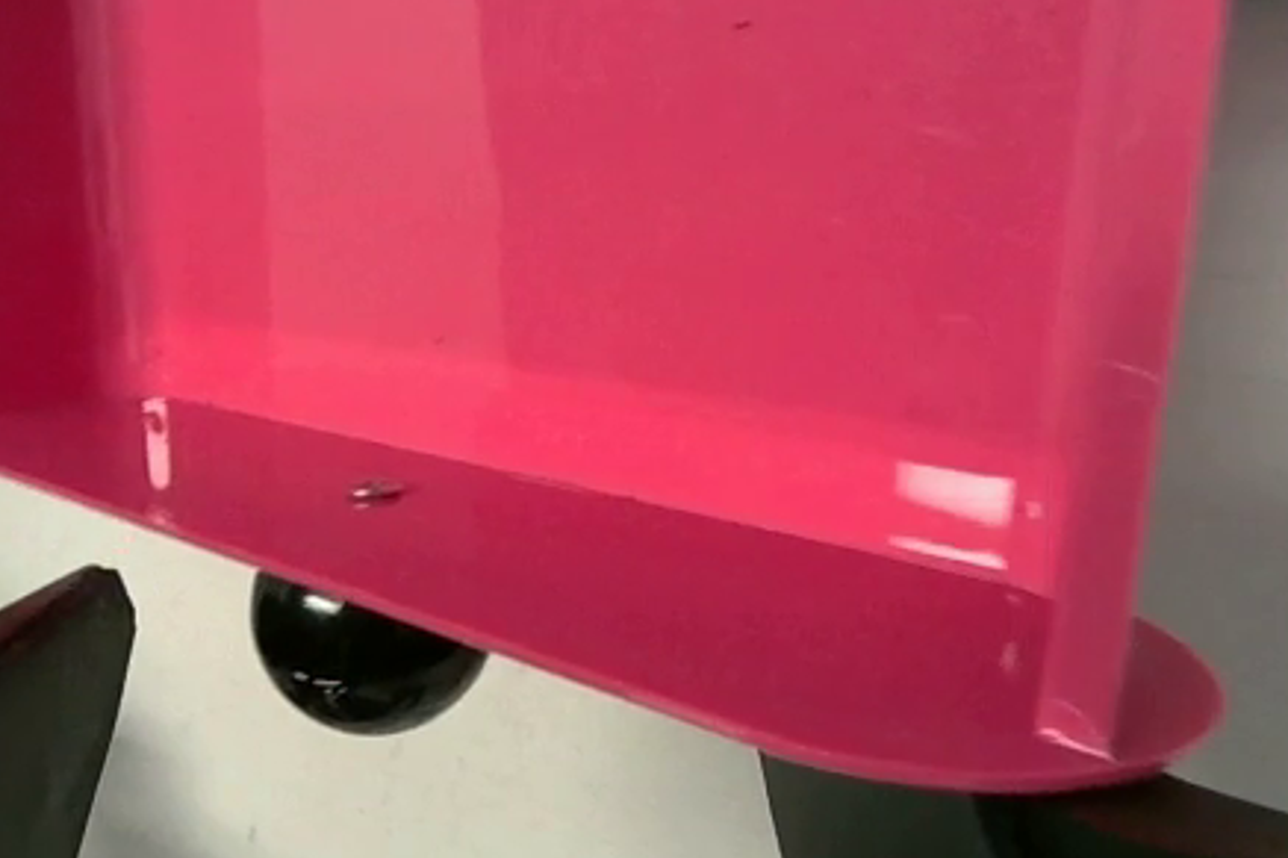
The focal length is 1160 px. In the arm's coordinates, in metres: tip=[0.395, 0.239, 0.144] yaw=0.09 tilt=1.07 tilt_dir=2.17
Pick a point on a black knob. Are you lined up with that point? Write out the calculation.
Black knob: at (369, 673)
Spot straight below the gripper: (435, 600)
Error right in the image ≈ -0.002 m
Error up in the image ≈ -0.008 m
Image right, in the arm's axes = (cos(yaw), sin(yaw)) = (cos(0.09), sin(0.09)) = (0.996, 0.090)
Image up, in the arm's axes = (-sin(yaw), cos(yaw)) = (-0.090, 0.996)
Move = error right * image right + error up * image up = -0.002 * (0.996, 0.090) + (-0.008) * (-0.090, 0.996) = (-0.001, -0.008) m
Target = tip + move = (0.395, 0.239) + (-0.001, -0.008) = (0.394, 0.231) m
Length of the move = sqrt((-0.001)^2 + (-0.008)^2) = 0.008 m
Lined up (within 0.02 m)? 0.008 < 0.02, so yes
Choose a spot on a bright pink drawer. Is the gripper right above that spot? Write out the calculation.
Bright pink drawer: at (655, 157)
Spot straight below the gripper: (435, 600)
Error right in the image ≈ 0.030 m
Error up in the image ≈ 0.054 m
Image right, in the arm's axes = (cos(yaw), sin(yaw)) = (cos(0.09), sin(0.09)) = (0.996, 0.090)
Image up, in the arm's axes = (-sin(yaw), cos(yaw)) = (-0.090, 0.996)
Move = error right * image right + error up * image up = 0.030 * (0.996, 0.090) + 0.054 * (-0.090, 0.996) = (0.025, 0.056) m
Target = tip + move = (0.395, 0.239) + (0.025, 0.056) = (0.420, 0.295) m
Length of the move = sqrt(0.025^2 + 0.056^2) = 0.061 m
Lined up (within 0.02 m)? 0.061 >= 0.02, so no
